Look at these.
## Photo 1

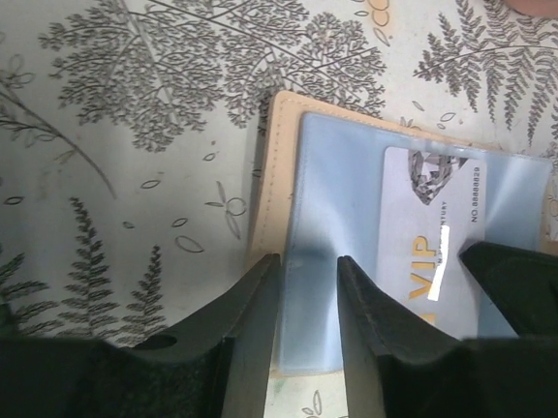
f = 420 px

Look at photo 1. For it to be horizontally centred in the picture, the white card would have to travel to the left.
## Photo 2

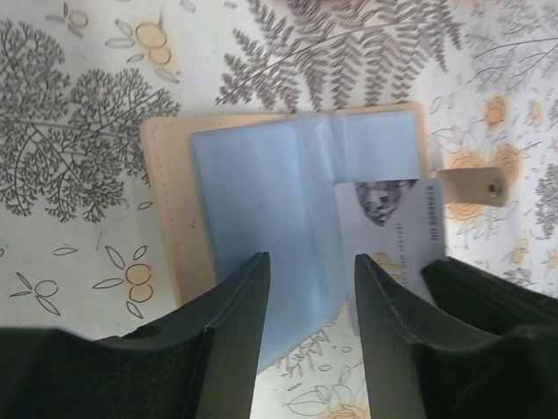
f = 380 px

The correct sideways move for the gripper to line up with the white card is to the right.
